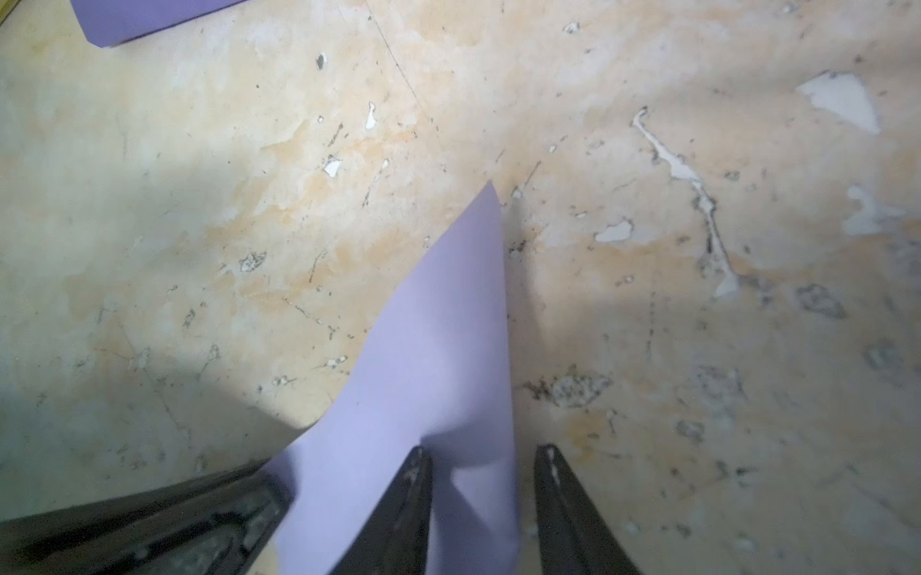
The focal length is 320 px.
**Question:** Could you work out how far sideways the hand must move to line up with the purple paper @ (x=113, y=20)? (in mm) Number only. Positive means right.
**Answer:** -190

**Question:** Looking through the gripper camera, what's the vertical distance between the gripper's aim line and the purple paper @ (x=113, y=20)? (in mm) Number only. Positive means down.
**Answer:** -125

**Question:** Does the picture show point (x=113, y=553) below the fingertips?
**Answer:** yes

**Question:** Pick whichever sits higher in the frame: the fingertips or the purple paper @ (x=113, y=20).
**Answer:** the purple paper @ (x=113, y=20)

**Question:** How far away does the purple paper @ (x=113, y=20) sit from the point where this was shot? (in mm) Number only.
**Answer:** 168

